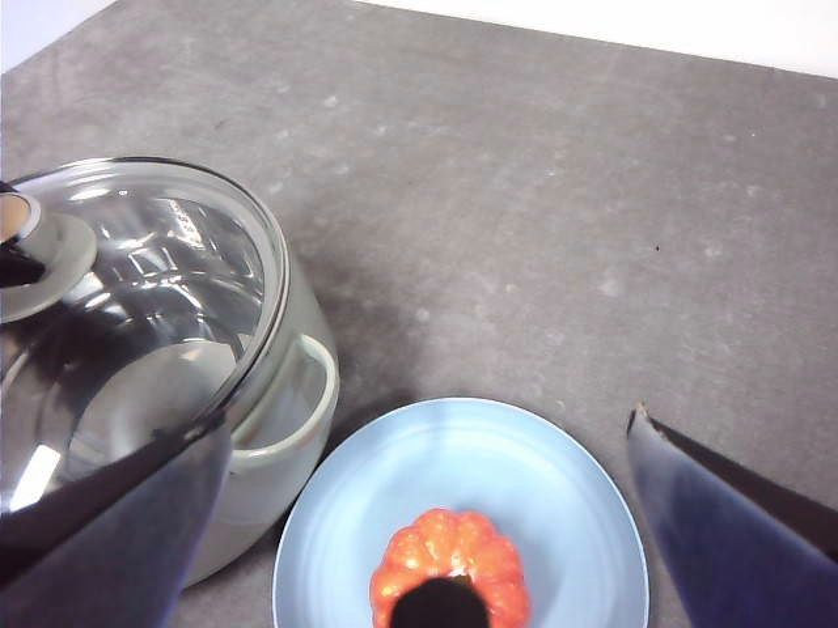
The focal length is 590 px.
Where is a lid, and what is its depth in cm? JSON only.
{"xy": [144, 288], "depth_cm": 41.1}
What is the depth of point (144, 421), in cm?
40.5
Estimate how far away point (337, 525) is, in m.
0.355
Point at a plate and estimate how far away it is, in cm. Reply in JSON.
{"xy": [563, 510], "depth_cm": 35.0}
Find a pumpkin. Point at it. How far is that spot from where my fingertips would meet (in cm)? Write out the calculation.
Where the fingertips would meet: pixel (428, 426), depth ~ 13.4 cm
Pumpkin: pixel (445, 556), depth ~ 28.9 cm
Ahead = object depth - fingertip depth = 28.9 - 13.4 = 15.5 cm
Right of the fingertips ~ 0.8 cm
Down from the fingertips ~ 9.4 cm
Straight-line distance = sqrt(ahead**2 + right**2 + down**2) = sqrt(15.5**2 + 0.8**2 + 9.4**2) = 18.1 cm
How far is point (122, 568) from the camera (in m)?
0.089
